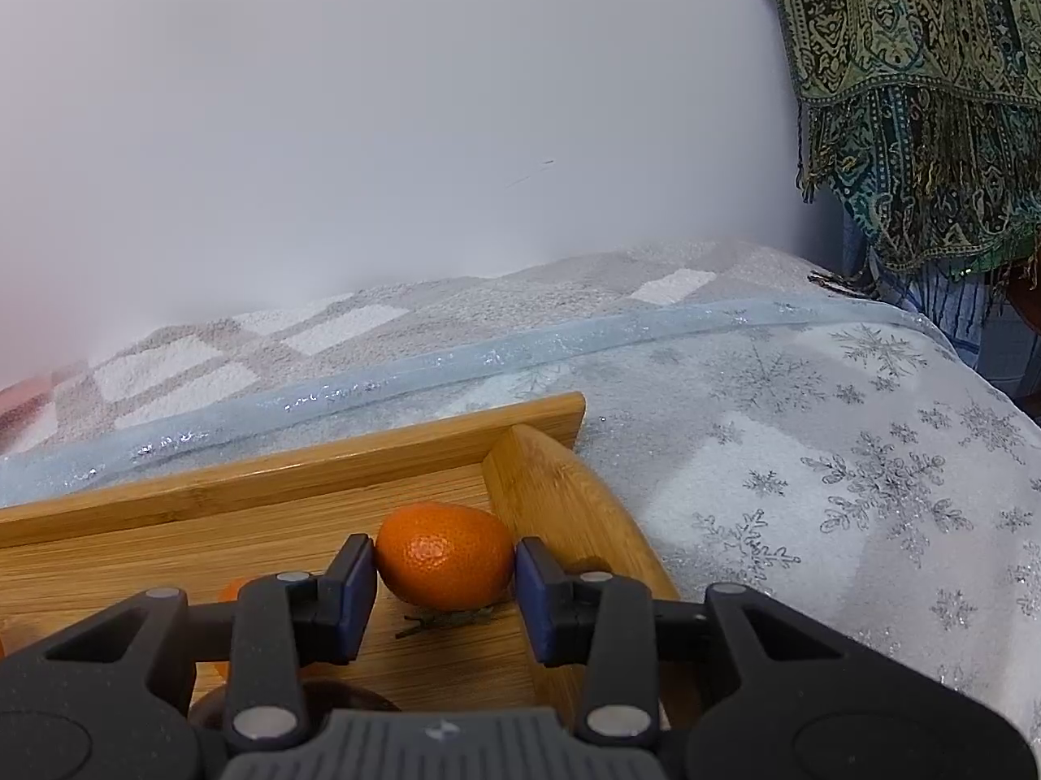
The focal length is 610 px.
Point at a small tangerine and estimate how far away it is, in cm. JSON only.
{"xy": [443, 555], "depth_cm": 13.3}
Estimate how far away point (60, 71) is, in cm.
38.4
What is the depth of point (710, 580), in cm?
17.5
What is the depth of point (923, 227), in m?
0.340
